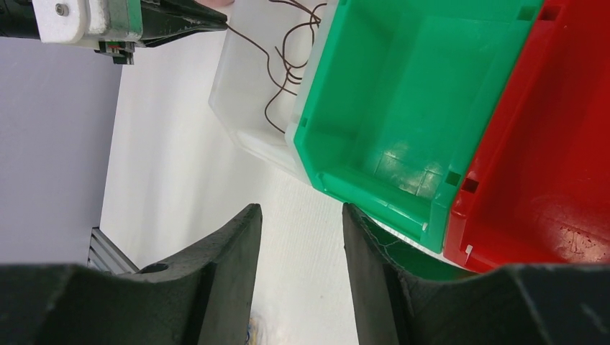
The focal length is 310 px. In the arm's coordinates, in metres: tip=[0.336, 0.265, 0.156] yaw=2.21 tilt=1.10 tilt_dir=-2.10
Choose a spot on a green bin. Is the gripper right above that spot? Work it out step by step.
Green bin: at (374, 187)
Where the gripper would land: (385, 204)
Error right in the picture ≈ -0.014 m
Error up in the picture ≈ 0.013 m
Picture right, in the arm's axes = (cos(yaw), sin(yaw)) = (cos(2.21), sin(2.21)) = (-0.597, 0.803)
Picture up, in the arm's axes = (-sin(yaw), cos(yaw)) = (-0.803, -0.597)
Move = error right · picture right + error up · picture up = -0.014 · (-0.597, 0.803) + 0.013 · (-0.803, -0.597) = (-0.002, -0.019) m
Target = tip + move = (0.336, 0.265) + (-0.002, -0.019) = (0.334, 0.246) m
Length of the move = √((-0.002)² + (-0.019)²) = 0.019 m
Lined up (within 0.02 m)? 0.019 < 0.02, so yes
